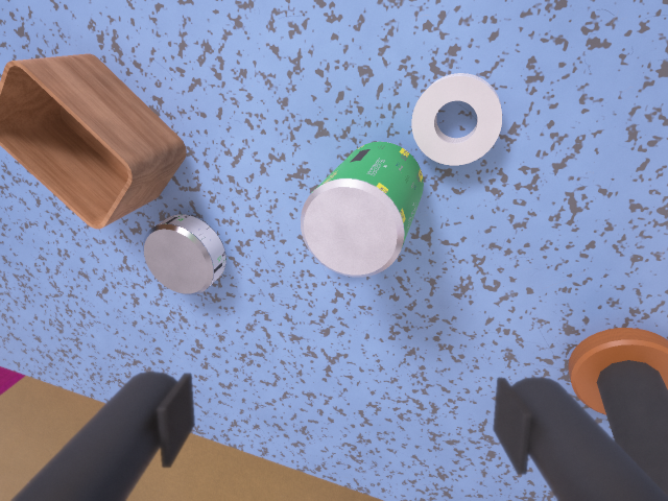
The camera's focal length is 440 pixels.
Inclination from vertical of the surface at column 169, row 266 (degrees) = 90
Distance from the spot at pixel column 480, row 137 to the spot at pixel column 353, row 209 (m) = 0.12
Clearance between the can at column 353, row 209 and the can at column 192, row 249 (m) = 0.15
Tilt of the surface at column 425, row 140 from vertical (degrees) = 90
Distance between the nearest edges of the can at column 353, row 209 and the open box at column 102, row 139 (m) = 0.16
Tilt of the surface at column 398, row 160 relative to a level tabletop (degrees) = 90
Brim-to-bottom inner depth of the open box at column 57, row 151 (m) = 0.08
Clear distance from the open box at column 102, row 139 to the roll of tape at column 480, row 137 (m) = 0.23
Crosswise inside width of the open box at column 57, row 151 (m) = 0.08
